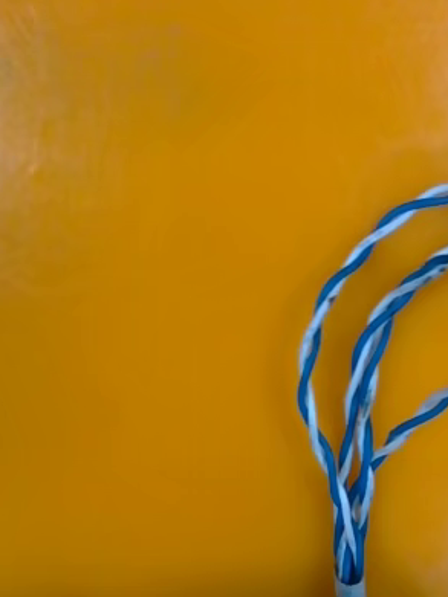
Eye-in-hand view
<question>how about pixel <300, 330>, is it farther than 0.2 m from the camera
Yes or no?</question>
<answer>No.</answer>
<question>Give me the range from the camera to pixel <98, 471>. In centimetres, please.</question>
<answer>Close to 9.1 cm.</answer>
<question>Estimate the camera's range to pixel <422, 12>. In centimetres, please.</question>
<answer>The camera is 7.8 cm from pixel <422, 12>.</answer>
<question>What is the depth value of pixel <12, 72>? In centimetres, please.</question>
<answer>The depth is 8.1 cm.</answer>
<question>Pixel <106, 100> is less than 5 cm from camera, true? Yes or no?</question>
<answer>No.</answer>
